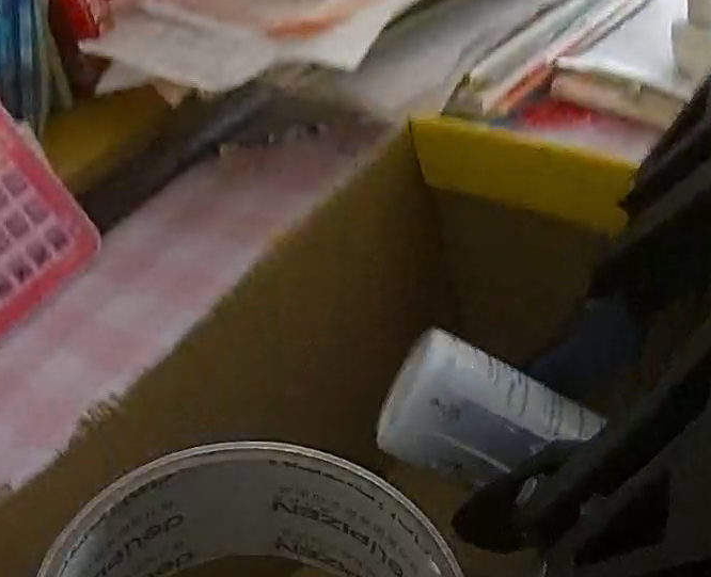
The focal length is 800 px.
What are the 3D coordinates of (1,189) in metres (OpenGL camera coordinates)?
(-0.207, 0.064, -0.440)

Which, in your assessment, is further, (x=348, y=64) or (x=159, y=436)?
(x=348, y=64)

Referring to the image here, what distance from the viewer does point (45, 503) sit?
18.2cm

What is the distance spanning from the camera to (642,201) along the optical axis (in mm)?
181

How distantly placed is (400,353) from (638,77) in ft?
0.899

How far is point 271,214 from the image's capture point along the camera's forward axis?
1.511 ft

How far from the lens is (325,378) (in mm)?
248

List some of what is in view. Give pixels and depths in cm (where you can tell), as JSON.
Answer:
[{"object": "bottle", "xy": [475, 401], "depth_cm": 18.6}, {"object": "clear tape roll", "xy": [251, 508]}, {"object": "open cardboard box", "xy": [304, 305], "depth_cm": 23.7}]

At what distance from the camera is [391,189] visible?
253 millimetres

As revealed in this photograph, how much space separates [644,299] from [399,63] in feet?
0.947

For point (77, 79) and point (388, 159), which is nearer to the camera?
point (388, 159)

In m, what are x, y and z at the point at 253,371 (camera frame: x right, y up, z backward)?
(-0.029, -0.024, -0.227)

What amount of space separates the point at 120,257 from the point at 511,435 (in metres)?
0.340

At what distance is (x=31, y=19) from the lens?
0.514m

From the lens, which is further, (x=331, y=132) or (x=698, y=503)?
(x=331, y=132)

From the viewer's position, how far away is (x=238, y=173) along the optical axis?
50.9 centimetres

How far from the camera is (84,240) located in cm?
46.7

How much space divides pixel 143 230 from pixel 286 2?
0.166 m
